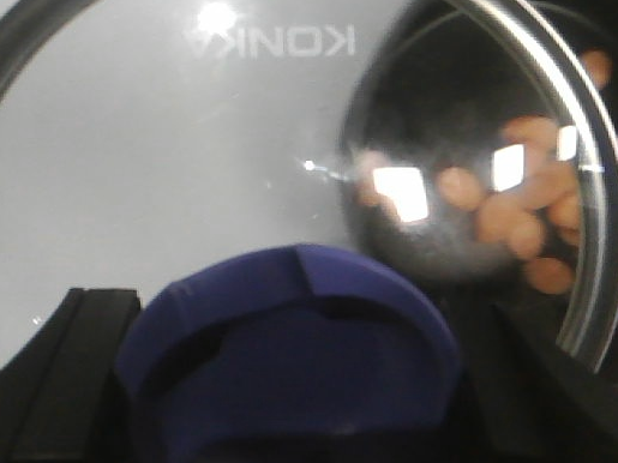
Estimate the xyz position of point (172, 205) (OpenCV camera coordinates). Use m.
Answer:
(-0.066, -0.012, 0.284)

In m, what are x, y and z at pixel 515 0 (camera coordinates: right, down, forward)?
(0.050, -0.056, 0.144)

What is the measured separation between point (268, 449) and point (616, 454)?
4.6cm

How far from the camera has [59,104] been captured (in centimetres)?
27.5

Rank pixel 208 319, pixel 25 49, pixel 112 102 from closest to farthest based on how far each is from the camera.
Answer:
pixel 208 319 < pixel 25 49 < pixel 112 102

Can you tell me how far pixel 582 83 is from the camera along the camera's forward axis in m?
0.149

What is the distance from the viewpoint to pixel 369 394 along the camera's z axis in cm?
9.0

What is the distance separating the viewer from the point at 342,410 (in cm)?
9.0

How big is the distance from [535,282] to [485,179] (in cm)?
5.4

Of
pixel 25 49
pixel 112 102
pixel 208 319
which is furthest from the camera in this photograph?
pixel 112 102

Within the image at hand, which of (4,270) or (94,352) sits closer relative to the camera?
(94,352)

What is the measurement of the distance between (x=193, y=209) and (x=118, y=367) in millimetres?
199

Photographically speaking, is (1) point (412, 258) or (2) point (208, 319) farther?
(1) point (412, 258)

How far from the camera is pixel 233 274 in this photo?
0.285 feet

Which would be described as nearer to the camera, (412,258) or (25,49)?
(25,49)

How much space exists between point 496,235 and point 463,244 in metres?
0.016

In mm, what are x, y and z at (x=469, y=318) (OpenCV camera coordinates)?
(29, 15, 108)

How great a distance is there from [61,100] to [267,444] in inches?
9.23

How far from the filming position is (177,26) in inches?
10.75

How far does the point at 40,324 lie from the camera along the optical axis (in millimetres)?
287

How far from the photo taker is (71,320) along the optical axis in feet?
0.320

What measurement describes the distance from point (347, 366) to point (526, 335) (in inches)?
1.20

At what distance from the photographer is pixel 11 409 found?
0.078 metres
